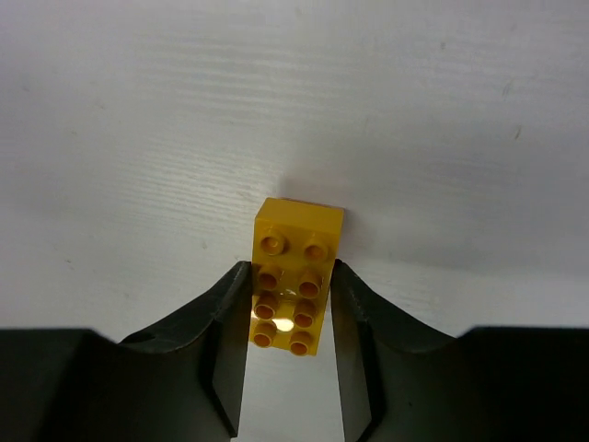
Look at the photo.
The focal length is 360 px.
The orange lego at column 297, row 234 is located 2.4 centimetres from the end effector's fingertips.
